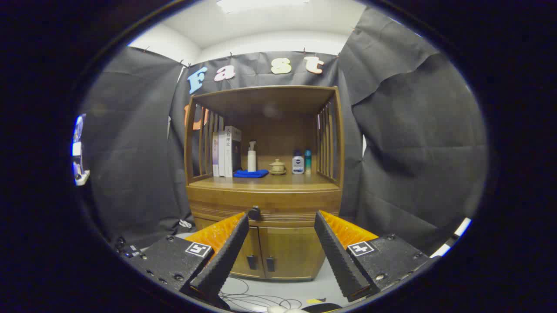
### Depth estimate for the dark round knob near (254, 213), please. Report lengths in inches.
14.5

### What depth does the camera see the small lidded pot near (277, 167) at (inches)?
26.7

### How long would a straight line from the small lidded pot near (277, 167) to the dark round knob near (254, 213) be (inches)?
13.5

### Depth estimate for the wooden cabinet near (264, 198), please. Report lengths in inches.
16.0

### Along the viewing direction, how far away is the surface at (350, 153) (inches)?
39.1

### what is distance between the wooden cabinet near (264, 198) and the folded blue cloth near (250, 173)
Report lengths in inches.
9.2

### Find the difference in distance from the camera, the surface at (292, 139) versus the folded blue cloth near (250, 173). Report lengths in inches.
5.1

